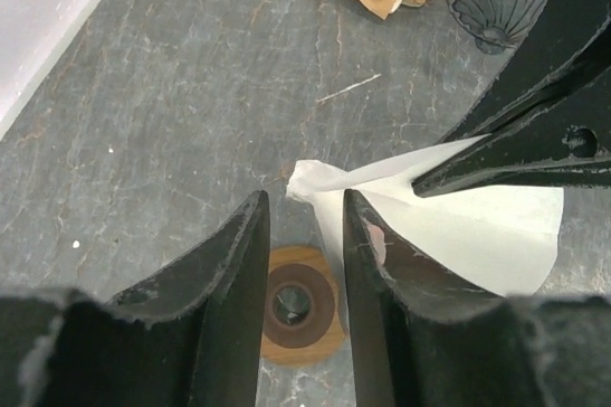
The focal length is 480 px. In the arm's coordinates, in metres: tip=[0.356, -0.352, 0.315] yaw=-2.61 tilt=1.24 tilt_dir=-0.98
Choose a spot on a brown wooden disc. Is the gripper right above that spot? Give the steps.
Brown wooden disc: pixel (301, 342)
Spot straight below the gripper: (364, 276)
Offset right in the picture ~ -0.055 m
Offset up in the picture ~ -0.054 m
Picture right, in the arm's axes = (cos(yaw), sin(yaw)) = (cos(-2.61), sin(-2.61)) = (-0.862, -0.507)
Picture up, in the arm's axes = (-sin(yaw), cos(yaw)) = (0.507, -0.862)
Move = offset right * picture right + offset up * picture up = -0.055 * (-0.862, -0.507) + (-0.054) * (0.507, -0.862) = (0.020, 0.074) m
New position = tip + move = (0.356, -0.352) + (0.020, 0.074) = (0.376, -0.278) m
Length of the move = sqrt(0.020**2 + 0.074**2) = 0.077 m
Lined up (within 0.02 m)? 0.077 >= 0.02, so no
